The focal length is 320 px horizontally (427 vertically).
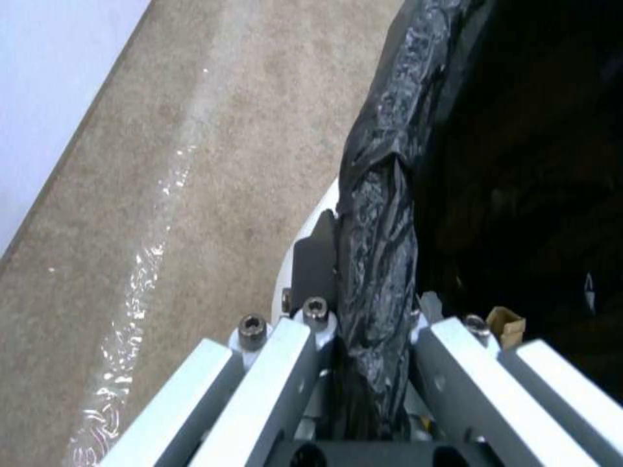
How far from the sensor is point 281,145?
1.974ft

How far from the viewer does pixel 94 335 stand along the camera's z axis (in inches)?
15.21

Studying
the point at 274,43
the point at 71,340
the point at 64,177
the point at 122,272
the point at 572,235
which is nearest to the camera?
the point at 572,235

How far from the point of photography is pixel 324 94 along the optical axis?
699 mm

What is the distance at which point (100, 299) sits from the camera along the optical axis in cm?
40.7

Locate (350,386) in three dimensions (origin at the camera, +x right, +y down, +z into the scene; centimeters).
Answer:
(1.0, 3.1, 8.4)

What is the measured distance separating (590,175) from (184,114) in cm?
58.1

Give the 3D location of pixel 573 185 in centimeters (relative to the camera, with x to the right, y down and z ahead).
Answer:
(15.1, -2.1, 18.0)

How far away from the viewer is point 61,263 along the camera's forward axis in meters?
0.41

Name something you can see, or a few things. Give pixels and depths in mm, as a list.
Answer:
- black bag (380,234): 90 mm
- carpet (194,162): 539 mm

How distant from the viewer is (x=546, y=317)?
8.44 inches

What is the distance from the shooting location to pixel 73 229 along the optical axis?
43.8 centimetres

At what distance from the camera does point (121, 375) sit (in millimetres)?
374

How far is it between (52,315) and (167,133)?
276 millimetres

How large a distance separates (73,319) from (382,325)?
0.44 m

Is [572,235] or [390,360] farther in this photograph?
[572,235]

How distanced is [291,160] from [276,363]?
0.53 m

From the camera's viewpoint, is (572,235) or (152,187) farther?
(152,187)
